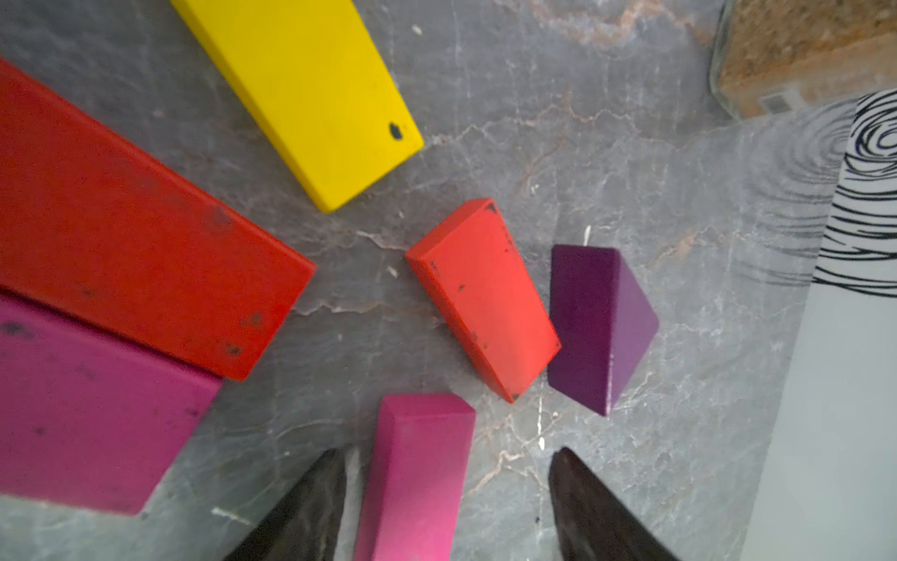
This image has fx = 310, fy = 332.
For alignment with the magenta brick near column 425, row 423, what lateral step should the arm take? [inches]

0.2 to the left

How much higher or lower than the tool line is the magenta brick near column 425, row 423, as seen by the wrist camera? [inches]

0.4 up

